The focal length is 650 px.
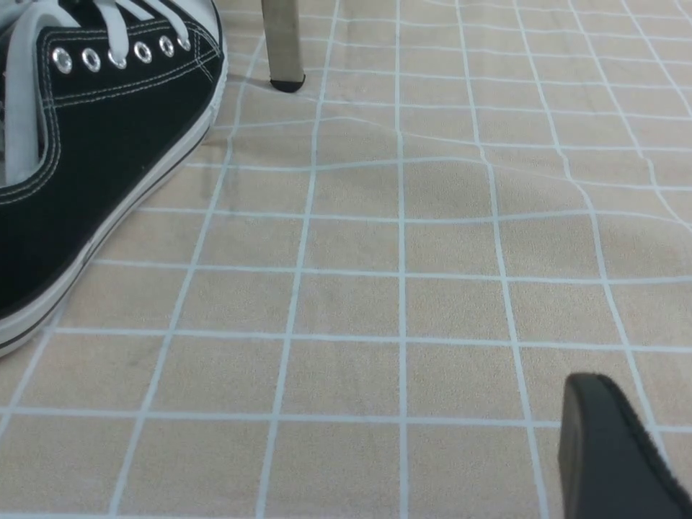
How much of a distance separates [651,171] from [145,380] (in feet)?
1.026

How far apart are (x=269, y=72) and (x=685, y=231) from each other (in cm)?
30.7

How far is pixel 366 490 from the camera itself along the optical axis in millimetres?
240

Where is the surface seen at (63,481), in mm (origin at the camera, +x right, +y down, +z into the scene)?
(-104, 82, 251)

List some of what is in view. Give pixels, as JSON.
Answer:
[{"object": "lace-up sneaker", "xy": [65, 164]}]

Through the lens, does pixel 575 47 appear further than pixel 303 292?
Yes

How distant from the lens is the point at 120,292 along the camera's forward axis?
1.064ft

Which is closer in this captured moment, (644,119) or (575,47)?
(644,119)

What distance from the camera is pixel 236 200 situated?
1.234ft

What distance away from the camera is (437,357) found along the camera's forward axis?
0.935 feet

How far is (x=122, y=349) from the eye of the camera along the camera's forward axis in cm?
29.8

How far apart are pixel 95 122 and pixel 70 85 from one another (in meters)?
0.020

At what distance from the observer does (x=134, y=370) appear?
11.35 inches

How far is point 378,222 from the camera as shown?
356 millimetres

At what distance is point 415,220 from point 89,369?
174mm

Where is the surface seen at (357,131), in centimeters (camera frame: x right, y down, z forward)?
(0.7, -8.3, 42.6)

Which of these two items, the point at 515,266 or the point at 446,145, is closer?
the point at 515,266

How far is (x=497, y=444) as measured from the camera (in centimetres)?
25.1
